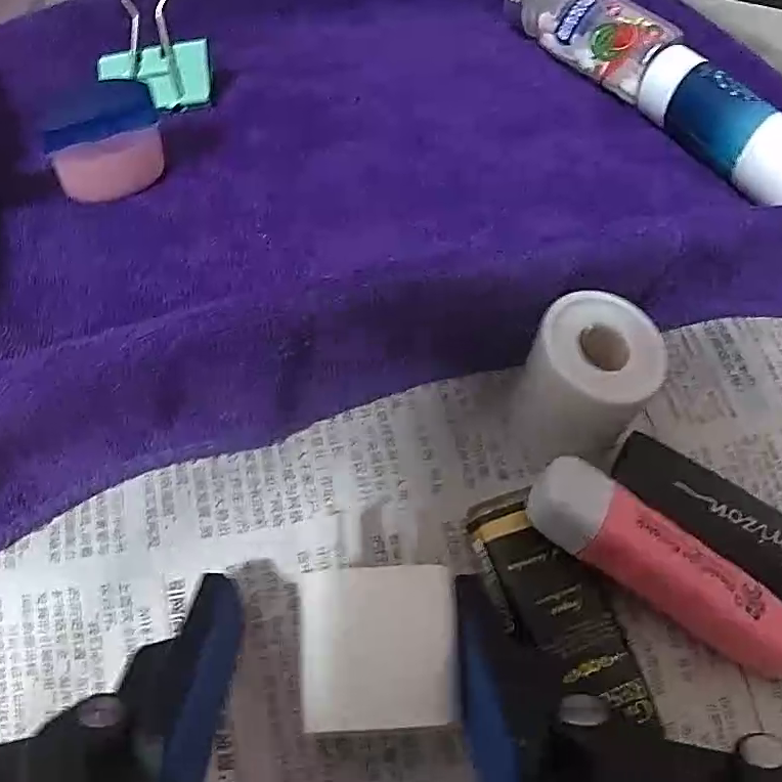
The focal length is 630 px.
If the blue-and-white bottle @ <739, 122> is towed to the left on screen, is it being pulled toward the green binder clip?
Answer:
yes
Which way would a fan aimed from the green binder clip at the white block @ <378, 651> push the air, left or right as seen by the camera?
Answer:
right
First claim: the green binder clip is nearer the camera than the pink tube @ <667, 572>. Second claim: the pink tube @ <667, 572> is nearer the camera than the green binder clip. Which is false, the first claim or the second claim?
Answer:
the first claim
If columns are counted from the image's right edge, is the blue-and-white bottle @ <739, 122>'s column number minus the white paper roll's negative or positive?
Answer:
negative
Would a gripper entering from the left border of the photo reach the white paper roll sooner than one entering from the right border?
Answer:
no
